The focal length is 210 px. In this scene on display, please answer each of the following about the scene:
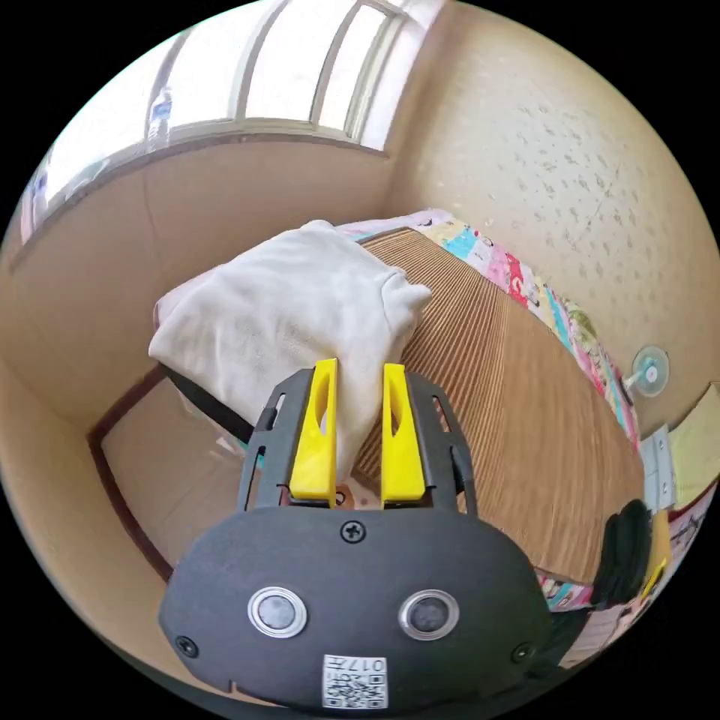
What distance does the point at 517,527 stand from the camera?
0.338 metres

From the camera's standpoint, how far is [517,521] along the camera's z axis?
1.137ft
